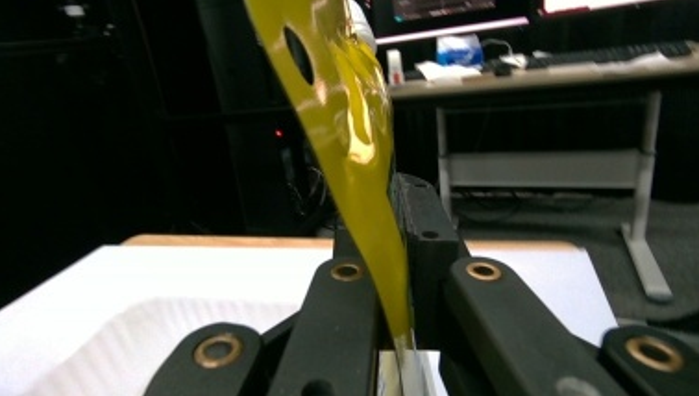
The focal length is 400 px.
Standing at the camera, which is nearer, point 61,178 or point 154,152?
point 61,178

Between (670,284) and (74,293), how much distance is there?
5.545 ft

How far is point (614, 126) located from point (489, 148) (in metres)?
0.499

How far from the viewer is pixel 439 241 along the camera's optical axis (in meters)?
0.078

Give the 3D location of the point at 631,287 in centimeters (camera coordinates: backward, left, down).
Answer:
(-136.0, -97.1, 30.8)

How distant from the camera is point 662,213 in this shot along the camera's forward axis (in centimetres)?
175.9

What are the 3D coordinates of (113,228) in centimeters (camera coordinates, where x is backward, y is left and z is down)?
(-148.0, 86.1, 11.1)

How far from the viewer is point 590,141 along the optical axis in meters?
1.672

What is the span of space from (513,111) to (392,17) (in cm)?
68.9

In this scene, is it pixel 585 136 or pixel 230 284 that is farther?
pixel 585 136

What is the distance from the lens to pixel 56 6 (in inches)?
48.97

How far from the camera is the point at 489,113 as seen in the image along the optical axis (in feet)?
5.920

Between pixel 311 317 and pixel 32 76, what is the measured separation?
1.534 metres

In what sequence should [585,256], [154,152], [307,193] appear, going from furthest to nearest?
[307,193]
[154,152]
[585,256]

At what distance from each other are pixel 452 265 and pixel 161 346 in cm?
39.6

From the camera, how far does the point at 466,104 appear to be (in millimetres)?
1136

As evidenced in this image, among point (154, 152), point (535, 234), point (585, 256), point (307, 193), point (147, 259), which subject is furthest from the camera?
point (307, 193)

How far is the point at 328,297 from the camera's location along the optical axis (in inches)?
2.70

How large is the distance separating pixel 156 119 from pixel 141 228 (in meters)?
0.431

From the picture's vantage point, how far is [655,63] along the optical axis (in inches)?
41.40

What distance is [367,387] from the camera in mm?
50

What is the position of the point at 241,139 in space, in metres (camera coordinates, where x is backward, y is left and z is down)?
(-1.569, 0.419, -0.228)

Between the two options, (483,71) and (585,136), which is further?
(585,136)
